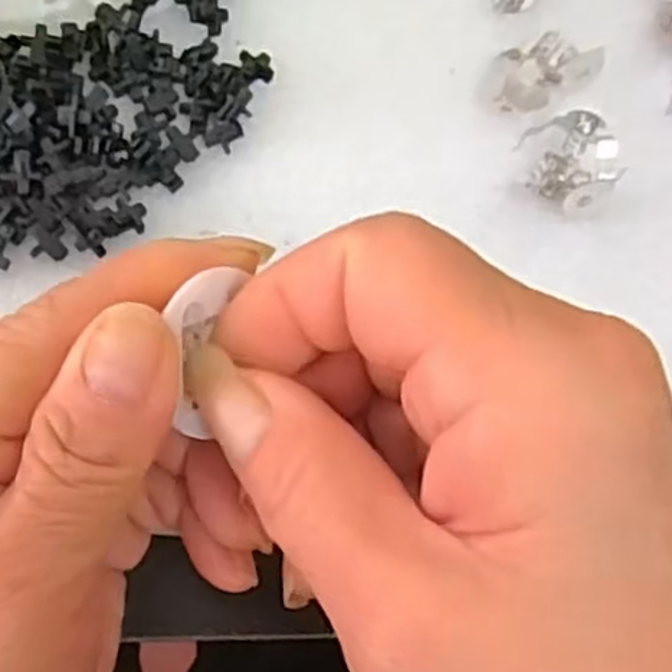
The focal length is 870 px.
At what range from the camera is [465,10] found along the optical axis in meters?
0.27

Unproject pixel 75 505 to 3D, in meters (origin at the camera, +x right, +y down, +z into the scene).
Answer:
(-0.046, 0.030, 0.146)

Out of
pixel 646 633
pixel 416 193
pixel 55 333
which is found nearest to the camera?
pixel 646 633

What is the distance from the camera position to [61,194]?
0.746ft

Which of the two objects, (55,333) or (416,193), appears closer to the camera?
(55,333)

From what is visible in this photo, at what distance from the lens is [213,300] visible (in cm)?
16.7

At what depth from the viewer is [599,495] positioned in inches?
4.87

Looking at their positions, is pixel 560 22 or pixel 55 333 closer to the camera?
pixel 55 333

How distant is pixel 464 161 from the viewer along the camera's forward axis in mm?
251

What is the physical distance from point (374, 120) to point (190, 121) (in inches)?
1.97

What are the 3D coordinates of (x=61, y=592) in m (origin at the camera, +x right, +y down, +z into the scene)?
(-0.049, 0.046, 0.145)

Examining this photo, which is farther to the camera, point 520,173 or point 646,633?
point 520,173

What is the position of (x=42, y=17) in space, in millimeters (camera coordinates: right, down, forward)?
(-81, -86, 244)

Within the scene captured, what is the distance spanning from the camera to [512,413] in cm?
12.6

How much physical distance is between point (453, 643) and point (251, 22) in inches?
7.39

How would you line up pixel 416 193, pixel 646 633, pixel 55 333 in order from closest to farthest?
pixel 646 633
pixel 55 333
pixel 416 193

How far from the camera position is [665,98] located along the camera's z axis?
0.26m

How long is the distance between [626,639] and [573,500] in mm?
21

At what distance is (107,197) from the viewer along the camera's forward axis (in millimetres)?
232

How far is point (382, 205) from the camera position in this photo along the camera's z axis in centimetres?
24.6

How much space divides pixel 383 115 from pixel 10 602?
169 mm

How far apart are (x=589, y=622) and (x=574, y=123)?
0.532 feet

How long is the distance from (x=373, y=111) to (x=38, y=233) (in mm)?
97
